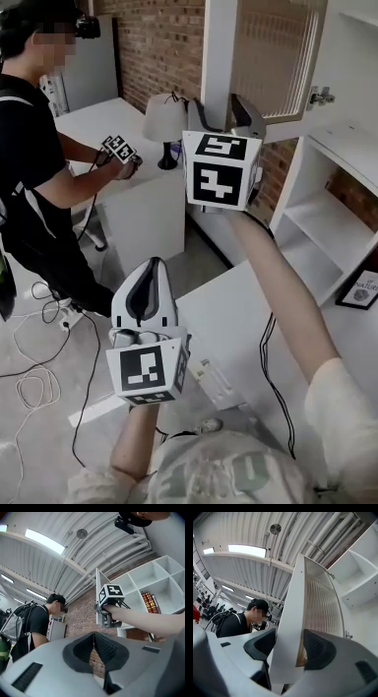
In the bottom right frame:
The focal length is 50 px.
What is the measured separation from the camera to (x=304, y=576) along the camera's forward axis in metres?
0.152

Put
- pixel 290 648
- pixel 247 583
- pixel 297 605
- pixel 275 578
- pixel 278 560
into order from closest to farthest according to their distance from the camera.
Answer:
pixel 290 648
pixel 297 605
pixel 278 560
pixel 275 578
pixel 247 583

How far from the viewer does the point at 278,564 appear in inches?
46.00

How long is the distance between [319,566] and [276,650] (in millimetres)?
485

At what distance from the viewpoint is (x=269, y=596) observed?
3027 millimetres

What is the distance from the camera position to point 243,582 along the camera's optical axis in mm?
2474

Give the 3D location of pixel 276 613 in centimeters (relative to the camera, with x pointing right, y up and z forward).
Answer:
(-67.3, -64.6, 393.9)

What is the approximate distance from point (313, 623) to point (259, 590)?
10.428 ft

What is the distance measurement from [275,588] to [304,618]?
2.437 meters

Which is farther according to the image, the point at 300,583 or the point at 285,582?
the point at 285,582

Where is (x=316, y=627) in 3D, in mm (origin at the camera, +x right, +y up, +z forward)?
(71, -53, 111)

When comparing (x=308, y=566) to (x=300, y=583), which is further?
(x=308, y=566)

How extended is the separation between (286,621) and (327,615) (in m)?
0.119

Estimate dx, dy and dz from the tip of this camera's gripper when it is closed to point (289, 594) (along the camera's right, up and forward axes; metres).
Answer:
(0.011, 0.073, 0.014)

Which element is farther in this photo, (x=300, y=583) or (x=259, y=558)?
(x=259, y=558)

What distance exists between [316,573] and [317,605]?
16.3cm

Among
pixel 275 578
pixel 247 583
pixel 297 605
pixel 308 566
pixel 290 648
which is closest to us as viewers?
pixel 290 648

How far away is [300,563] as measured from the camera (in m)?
0.188

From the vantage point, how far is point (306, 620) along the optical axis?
0.110m

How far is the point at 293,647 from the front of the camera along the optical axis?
0.085 meters

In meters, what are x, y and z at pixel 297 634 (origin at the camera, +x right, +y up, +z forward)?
(0.023, -0.058, 0.096)

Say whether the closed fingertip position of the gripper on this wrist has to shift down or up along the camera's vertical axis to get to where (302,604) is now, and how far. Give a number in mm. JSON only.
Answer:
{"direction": "up", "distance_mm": 50}

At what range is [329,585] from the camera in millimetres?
201

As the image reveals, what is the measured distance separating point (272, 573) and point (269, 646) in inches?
78.90

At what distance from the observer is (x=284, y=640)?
9.0 cm

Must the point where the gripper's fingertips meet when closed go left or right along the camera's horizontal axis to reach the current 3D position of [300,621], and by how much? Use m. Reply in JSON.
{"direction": "right", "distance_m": 0.032}

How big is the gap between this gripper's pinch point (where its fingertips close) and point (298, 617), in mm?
36
